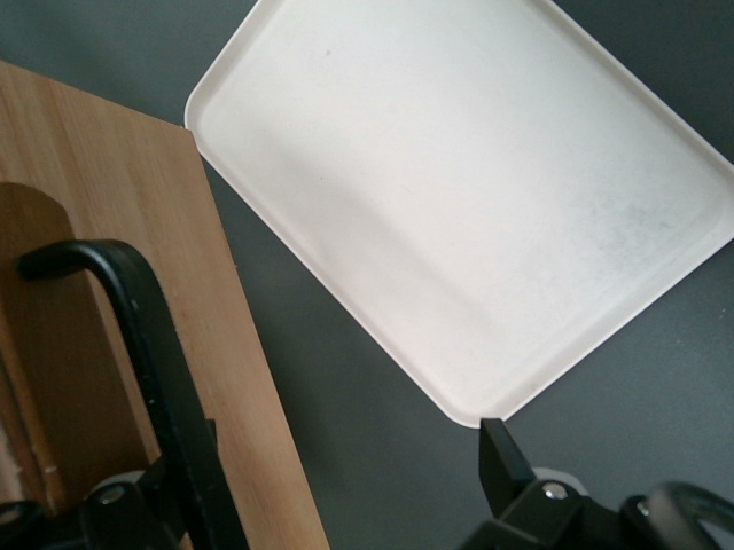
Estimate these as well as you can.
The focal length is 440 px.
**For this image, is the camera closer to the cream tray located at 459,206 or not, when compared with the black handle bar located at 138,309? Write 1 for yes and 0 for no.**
0

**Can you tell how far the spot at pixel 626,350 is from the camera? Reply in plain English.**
That's 32.9 cm.

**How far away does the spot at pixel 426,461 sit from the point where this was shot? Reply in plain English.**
Roughly 38.3 cm.

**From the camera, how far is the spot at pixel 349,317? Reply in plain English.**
Depth: 38.3 cm.

